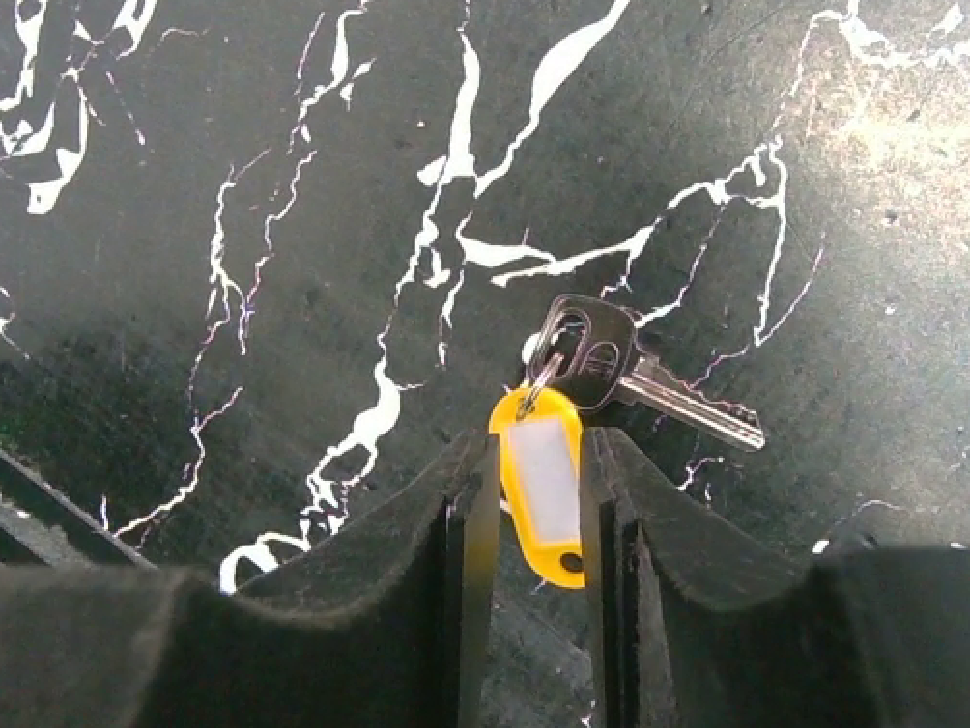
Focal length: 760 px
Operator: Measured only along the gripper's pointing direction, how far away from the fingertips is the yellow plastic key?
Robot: 0.007 meters.
